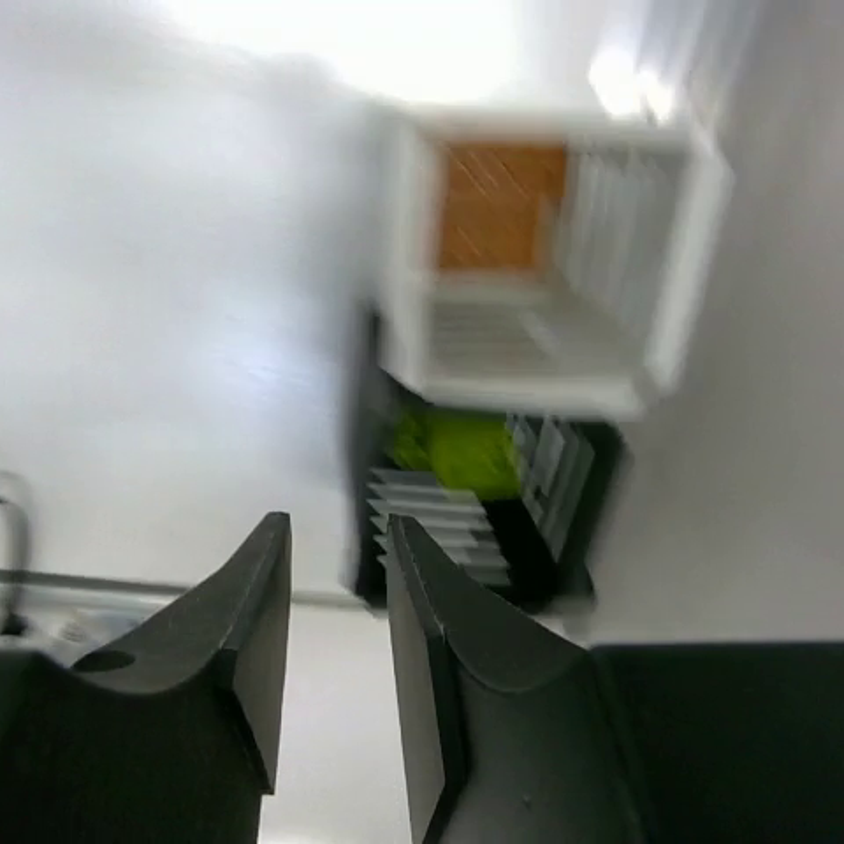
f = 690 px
1. In the approach direction, what's the distance between the fingertips and the white container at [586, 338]?
roughly 0.111 metres
2. hmm, the white container... left of my hand or right?
right
